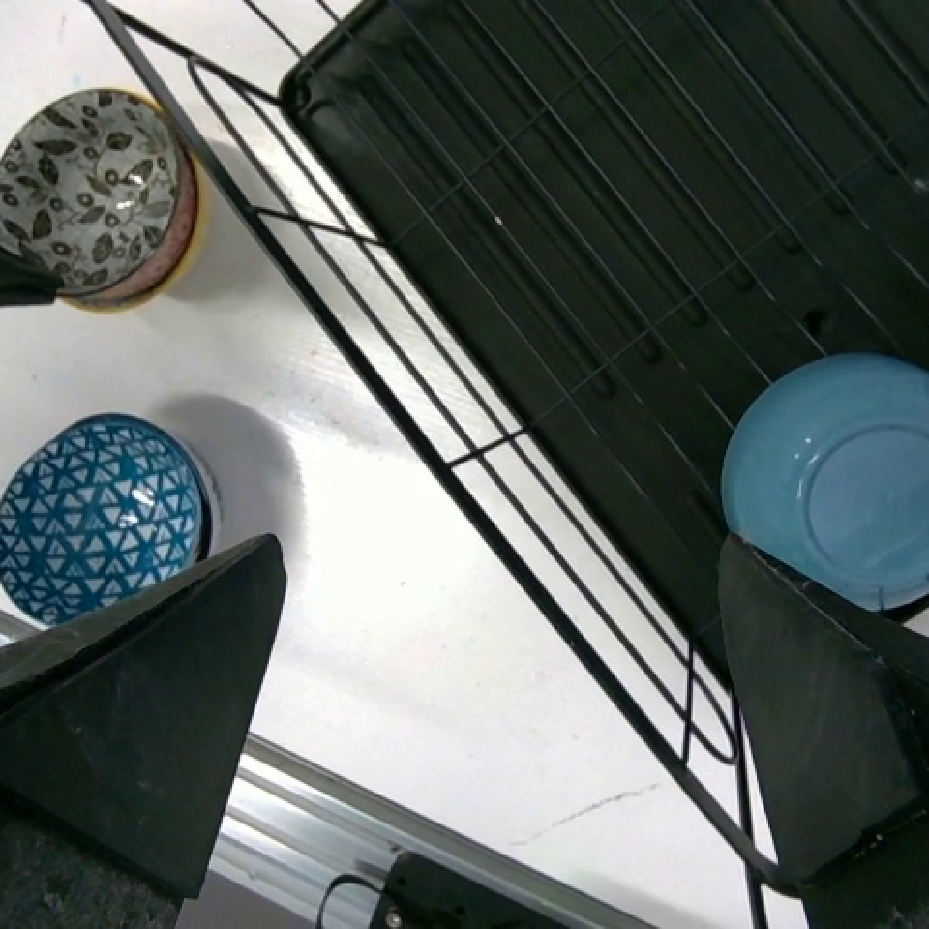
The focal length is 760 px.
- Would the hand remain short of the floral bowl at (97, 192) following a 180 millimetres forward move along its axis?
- Yes.
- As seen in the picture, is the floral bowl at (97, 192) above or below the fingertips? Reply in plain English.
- In the picture, the floral bowl at (97, 192) is above the fingertips.
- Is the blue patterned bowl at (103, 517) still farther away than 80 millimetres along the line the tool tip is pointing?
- Yes.
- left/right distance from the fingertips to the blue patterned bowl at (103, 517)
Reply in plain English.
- Lining my fingers up with the blue patterned bowl at (103, 517) takes a sideways move of 247 millimetres left.
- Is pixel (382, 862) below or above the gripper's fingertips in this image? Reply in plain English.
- In the image, pixel (382, 862) is below the gripper's fingertips.
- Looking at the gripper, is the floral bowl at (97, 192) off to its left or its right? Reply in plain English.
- The floral bowl at (97, 192) lies to the gripper's left.
